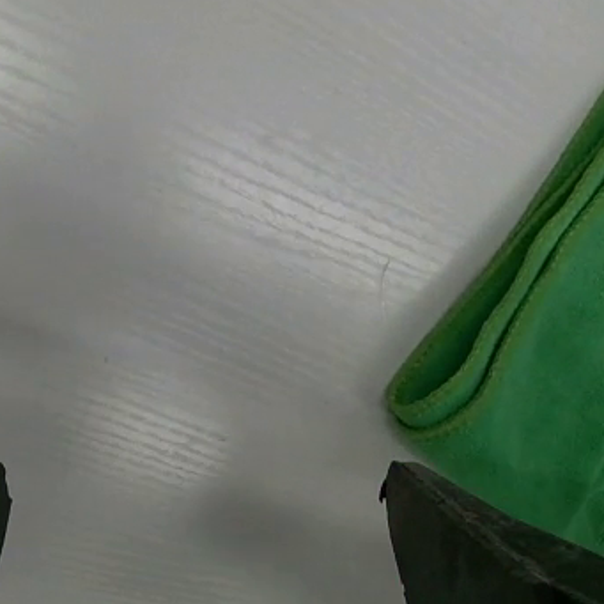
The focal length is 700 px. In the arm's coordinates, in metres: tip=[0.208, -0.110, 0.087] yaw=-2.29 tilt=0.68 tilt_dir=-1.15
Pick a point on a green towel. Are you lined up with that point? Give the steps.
Green towel: pixel (574, 392)
Where the gripper would land if lowered straight down: (123, 387)
Offset right in the picture ≈ 0.172 m
Offset up in the picture ≈ -0.014 m
Picture right, in the arm's axes = (cos(yaw), sin(yaw)) = (cos(-2.29), sin(-2.29)) = (-0.659, -0.752)
Picture up, in the arm's axes = (-sin(yaw), cos(yaw)) = (0.752, -0.659)
Move = offset right × picture right + offset up × picture up = 0.172 × (-0.659, -0.752) + (-0.014) × (0.752, -0.659) = (-0.124, -0.120) m
New position = tip + move = (0.208, -0.110) + (-0.124, -0.120) = (0.084, -0.230) m
Length of the move = √((-0.124)² + (-0.120)²) = 0.173 m
Lined up (within 0.02 m)? 0.173 ≥ 0.02, so no
